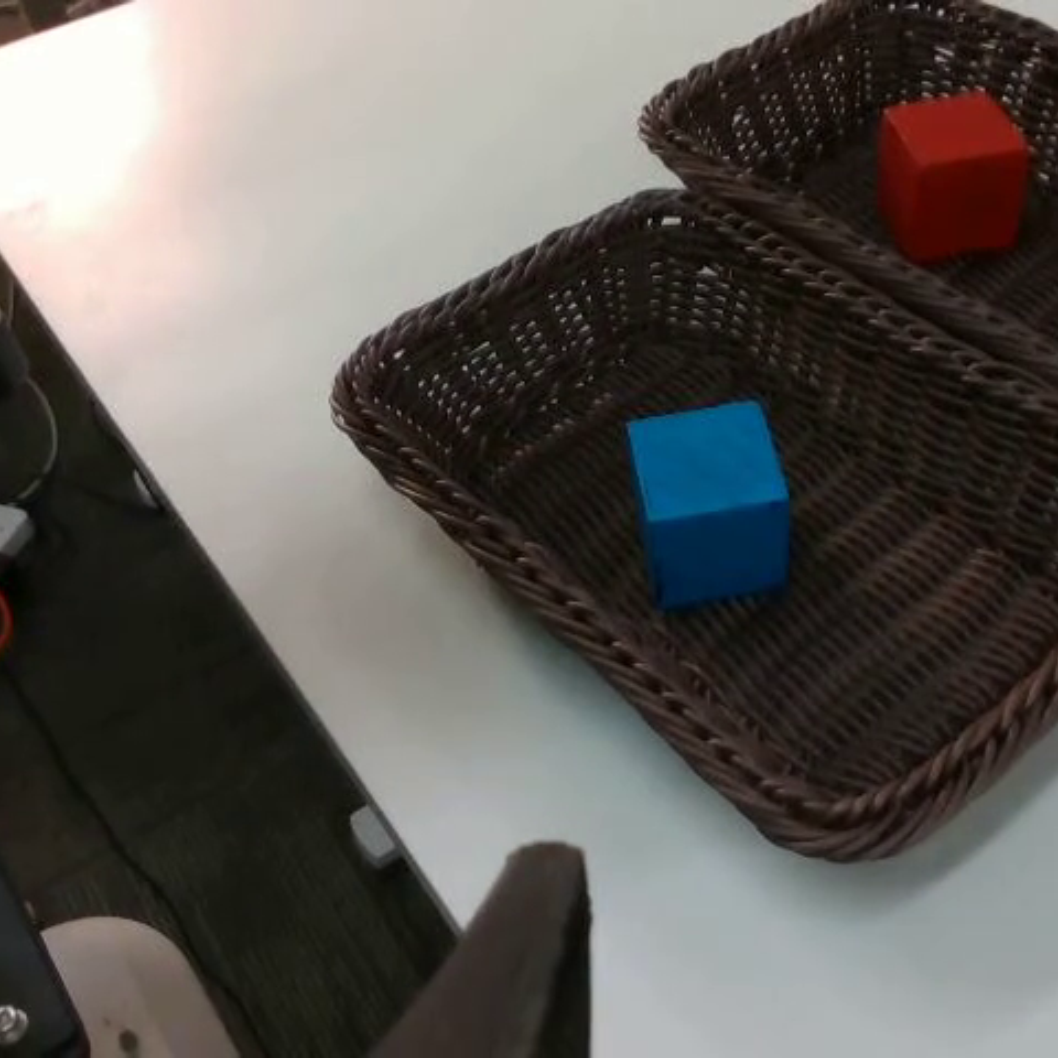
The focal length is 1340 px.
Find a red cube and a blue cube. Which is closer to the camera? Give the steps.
Red cube: at (953, 159), depth ≈ 56.3 cm
Blue cube: at (715, 497), depth ≈ 45.1 cm
Depths: 45.1 < 56.3
Answer: blue cube
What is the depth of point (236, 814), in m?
1.342
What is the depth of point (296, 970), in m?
1.226
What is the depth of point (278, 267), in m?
0.657
